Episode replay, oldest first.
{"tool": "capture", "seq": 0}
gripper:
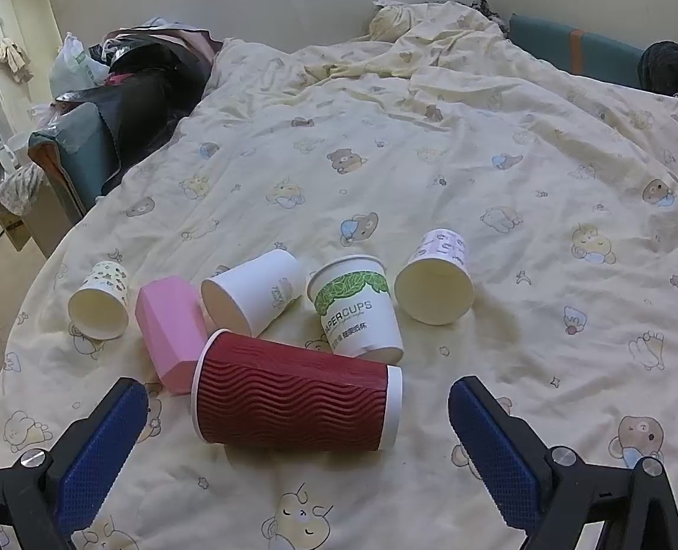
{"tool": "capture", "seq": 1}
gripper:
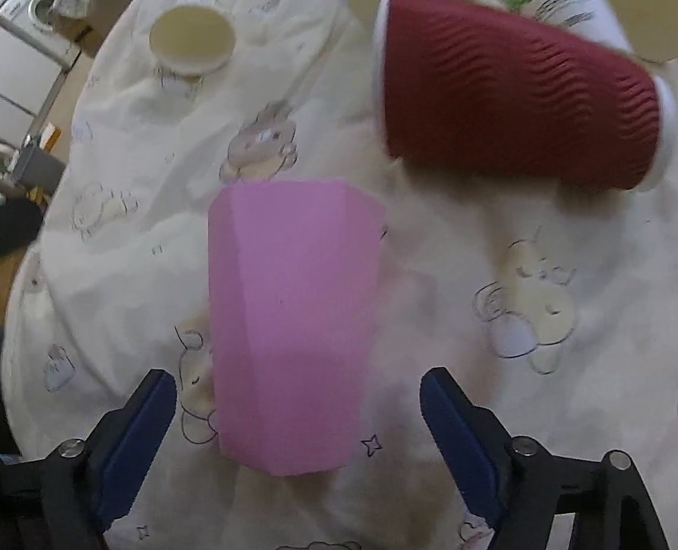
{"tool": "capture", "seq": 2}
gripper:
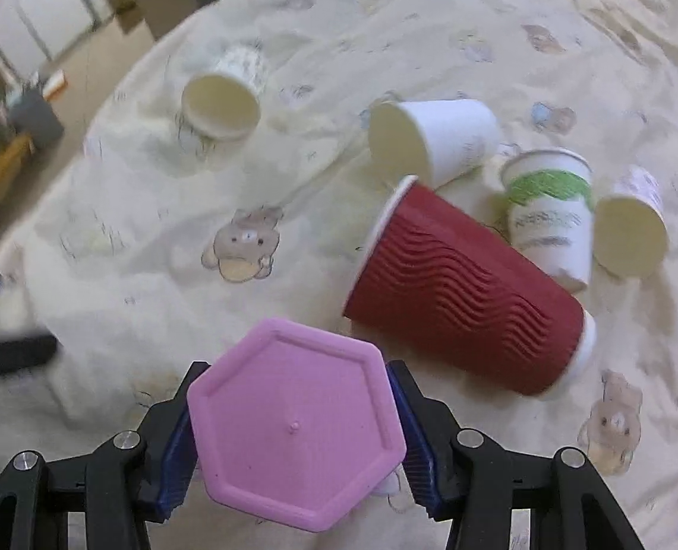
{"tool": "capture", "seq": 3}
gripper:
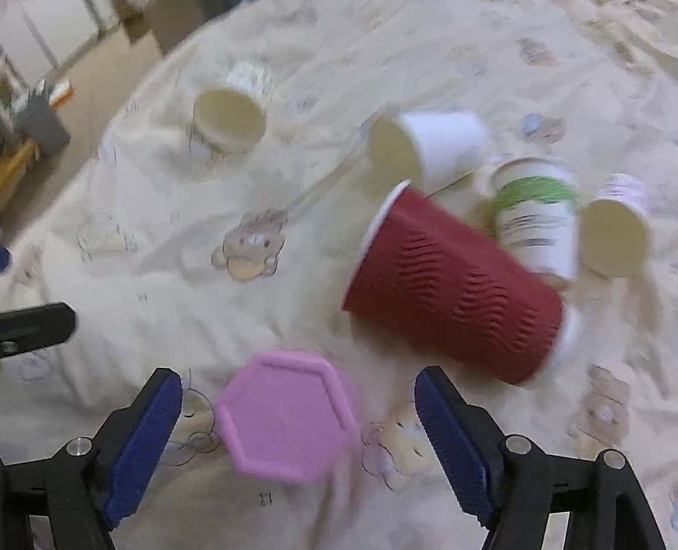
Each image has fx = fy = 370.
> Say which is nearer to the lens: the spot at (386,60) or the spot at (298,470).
spot at (298,470)
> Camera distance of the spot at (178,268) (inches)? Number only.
10.4
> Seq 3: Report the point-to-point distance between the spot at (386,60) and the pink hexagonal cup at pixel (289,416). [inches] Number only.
15.8
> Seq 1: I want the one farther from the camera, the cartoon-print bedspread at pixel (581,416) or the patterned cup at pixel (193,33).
patterned cup
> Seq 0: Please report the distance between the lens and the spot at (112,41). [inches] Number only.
39.2
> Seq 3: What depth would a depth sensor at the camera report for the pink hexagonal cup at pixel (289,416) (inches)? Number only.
4.9
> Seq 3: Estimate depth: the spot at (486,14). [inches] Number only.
17.3
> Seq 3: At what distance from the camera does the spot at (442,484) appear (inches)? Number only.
7.2
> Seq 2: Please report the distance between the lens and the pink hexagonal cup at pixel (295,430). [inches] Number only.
3.1
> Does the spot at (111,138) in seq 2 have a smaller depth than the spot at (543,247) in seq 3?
No.
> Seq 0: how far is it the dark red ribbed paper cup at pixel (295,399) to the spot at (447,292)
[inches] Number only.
6.3
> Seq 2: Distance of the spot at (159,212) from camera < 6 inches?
No.
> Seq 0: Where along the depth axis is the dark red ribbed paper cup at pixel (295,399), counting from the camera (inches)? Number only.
8.4
